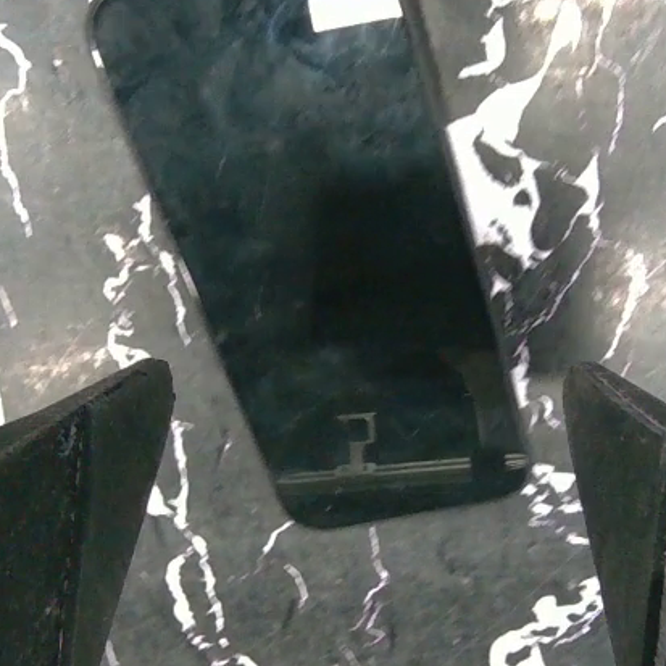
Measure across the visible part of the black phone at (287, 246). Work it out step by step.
Physical span ≈ 7.0 cm
Edges: (194, 282), (457, 183)
Apparent span = √((457 - 194)² + (282 - 183)²) = 281 px
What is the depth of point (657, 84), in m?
0.155
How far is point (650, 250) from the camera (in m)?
0.167
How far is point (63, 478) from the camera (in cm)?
10.1
